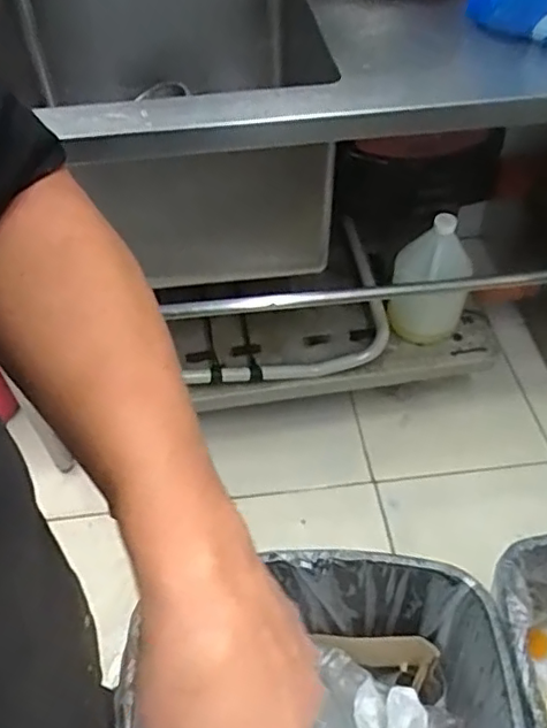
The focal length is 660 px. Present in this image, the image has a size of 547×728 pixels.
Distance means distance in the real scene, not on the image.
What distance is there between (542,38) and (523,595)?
712 millimetres

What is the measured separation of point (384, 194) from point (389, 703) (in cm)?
95.6

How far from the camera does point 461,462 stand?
4.733 ft

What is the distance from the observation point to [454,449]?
1458 millimetres

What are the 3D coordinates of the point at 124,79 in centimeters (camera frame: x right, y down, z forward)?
(-32.2, -61.6, 139.1)

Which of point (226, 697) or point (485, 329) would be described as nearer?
point (226, 697)

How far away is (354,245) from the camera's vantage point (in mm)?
1417

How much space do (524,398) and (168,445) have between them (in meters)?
1.34

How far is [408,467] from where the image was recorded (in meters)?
1.46

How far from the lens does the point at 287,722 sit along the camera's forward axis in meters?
0.27

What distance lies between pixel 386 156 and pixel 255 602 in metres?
1.14

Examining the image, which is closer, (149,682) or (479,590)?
(149,682)

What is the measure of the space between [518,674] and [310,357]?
0.75m

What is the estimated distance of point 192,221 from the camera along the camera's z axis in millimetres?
1038

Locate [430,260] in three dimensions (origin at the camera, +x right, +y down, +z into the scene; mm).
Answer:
(287, -191, 1204)

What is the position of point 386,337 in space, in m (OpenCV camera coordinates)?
(0.222, -0.053, 1.302)

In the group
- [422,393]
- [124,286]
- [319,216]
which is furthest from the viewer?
[422,393]

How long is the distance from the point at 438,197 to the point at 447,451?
0.55 m

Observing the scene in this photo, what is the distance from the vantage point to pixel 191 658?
261mm

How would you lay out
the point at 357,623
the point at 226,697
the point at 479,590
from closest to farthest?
the point at 226,697
the point at 479,590
the point at 357,623

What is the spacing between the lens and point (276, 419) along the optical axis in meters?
1.43

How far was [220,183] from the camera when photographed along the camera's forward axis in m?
0.96

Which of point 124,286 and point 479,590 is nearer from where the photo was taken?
point 124,286
